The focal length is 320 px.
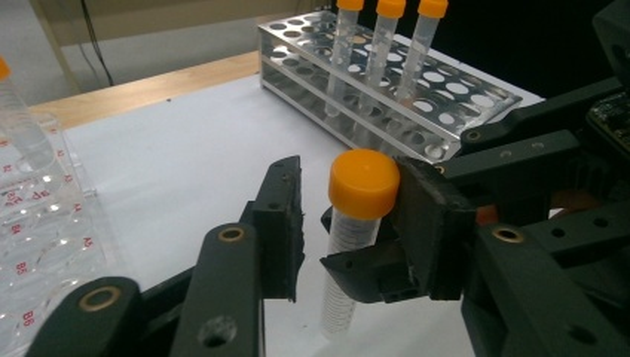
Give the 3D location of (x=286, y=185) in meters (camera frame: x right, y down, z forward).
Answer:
(-0.008, 0.002, 0.086)

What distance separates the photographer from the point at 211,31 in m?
2.27

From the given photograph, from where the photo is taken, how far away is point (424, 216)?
0.07 meters

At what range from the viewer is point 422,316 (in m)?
0.20

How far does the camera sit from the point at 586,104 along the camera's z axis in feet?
0.38

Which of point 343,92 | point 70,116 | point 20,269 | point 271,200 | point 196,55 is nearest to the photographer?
point 271,200

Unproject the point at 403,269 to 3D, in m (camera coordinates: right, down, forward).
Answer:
(0.028, 0.029, 0.101)

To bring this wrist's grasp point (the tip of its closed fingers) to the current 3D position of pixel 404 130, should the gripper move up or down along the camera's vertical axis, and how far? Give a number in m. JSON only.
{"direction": "up", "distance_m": 0.041}

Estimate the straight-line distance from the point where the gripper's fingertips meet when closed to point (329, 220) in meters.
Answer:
0.02

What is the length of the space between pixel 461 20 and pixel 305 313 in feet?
3.75

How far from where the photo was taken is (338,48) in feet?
0.91

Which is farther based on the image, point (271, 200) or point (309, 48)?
point (309, 48)

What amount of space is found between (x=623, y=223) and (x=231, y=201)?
0.23m

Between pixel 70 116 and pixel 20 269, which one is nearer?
pixel 20 269

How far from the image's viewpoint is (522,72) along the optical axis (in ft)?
3.08

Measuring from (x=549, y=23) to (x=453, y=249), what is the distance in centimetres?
106.5

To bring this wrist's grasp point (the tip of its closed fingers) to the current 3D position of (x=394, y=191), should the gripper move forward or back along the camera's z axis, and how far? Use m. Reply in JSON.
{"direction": "back", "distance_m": 0.018}

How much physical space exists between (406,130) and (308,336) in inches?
6.69

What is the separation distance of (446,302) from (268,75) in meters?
0.29

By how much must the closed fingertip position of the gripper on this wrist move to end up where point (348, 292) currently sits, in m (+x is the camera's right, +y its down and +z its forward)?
(0.002, 0.038, 0.003)

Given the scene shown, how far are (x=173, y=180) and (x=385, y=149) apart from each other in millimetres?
183

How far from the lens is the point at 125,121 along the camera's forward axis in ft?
1.06

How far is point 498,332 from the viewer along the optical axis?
0.06 meters

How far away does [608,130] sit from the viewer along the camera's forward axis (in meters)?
0.10

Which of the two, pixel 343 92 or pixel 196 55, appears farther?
pixel 196 55

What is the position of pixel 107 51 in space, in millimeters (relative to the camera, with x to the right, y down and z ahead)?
(-1256, -772, 1940)

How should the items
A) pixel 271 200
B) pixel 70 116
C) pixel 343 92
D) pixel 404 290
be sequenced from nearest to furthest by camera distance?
pixel 271 200 < pixel 404 290 < pixel 343 92 < pixel 70 116
